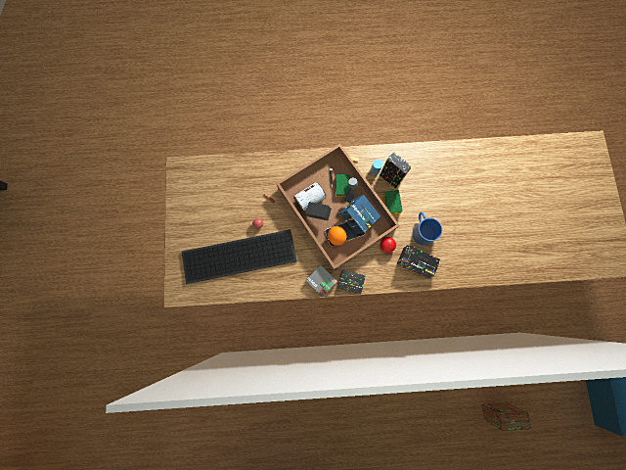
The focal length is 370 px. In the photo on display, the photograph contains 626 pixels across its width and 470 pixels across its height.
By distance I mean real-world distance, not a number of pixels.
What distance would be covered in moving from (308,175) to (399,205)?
385mm

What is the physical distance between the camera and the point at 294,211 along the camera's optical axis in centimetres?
140.5

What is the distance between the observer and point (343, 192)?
1.462 metres

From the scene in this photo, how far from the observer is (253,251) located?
1.431 meters

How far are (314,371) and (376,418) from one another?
3.680 ft

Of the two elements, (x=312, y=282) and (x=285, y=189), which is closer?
(x=312, y=282)

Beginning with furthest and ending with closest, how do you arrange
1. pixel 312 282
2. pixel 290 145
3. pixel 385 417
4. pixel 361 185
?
pixel 290 145
pixel 385 417
pixel 361 185
pixel 312 282

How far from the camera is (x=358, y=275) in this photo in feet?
4.591

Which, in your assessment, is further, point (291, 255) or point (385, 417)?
point (385, 417)

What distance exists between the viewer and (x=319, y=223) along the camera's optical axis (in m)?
1.468

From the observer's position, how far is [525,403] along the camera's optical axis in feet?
7.274

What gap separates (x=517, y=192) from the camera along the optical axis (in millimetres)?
1497

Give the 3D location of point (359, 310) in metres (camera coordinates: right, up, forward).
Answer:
(0.294, -0.480, 2.329)

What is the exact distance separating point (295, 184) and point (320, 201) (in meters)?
0.135

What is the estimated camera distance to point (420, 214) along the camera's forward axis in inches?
56.33

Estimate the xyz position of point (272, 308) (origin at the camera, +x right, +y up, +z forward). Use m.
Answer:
(-0.257, -0.468, 2.332)

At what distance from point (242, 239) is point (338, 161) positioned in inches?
20.02

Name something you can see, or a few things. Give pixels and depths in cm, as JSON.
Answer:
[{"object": "can", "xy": [309, 196], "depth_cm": 141.4}, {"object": "keyboard", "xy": [239, 257], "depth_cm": 143.0}, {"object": "sponge", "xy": [392, 202], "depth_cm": 144.6}]
